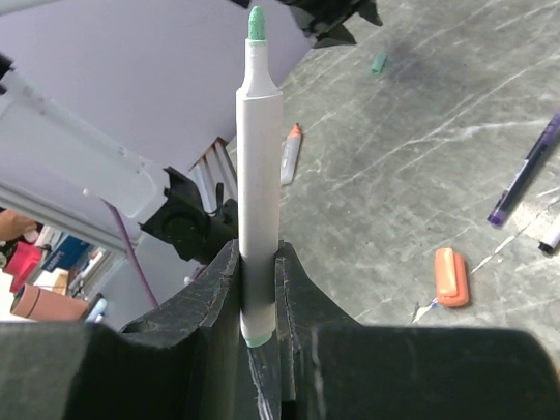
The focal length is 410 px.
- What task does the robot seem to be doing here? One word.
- Grasping
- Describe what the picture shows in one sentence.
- A black gripper holds a white marker with a green tip above a grey marbled surface with a few pens and a small orange object on it, with another robot arm on the left.
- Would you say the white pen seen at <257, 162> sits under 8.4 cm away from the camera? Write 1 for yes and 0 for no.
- 0
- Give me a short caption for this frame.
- Gripper holding a white marker
